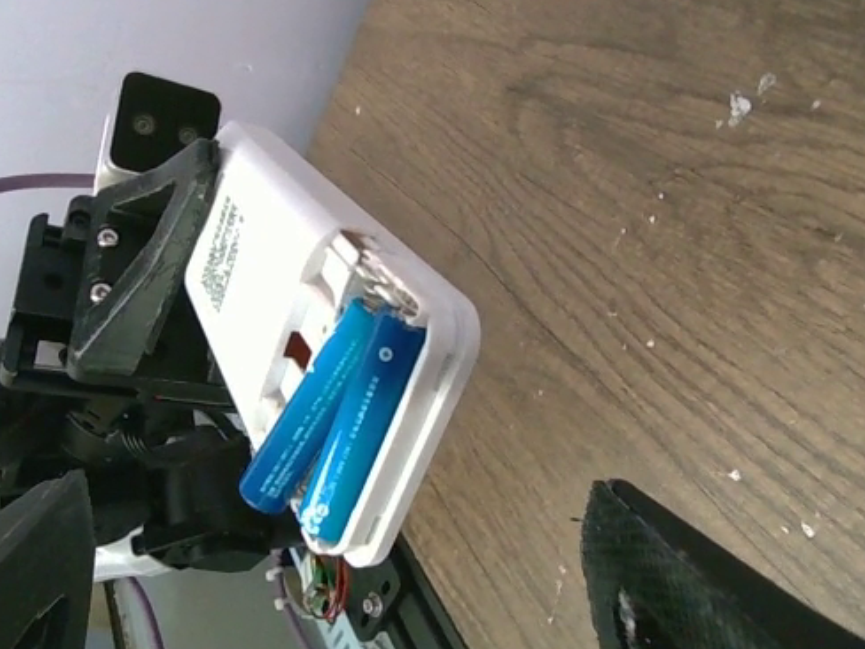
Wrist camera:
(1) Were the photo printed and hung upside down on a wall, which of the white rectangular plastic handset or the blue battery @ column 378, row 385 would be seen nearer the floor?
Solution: The white rectangular plastic handset.
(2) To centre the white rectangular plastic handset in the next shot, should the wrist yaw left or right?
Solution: Left.
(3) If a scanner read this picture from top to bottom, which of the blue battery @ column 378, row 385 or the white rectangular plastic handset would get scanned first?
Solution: The white rectangular plastic handset.
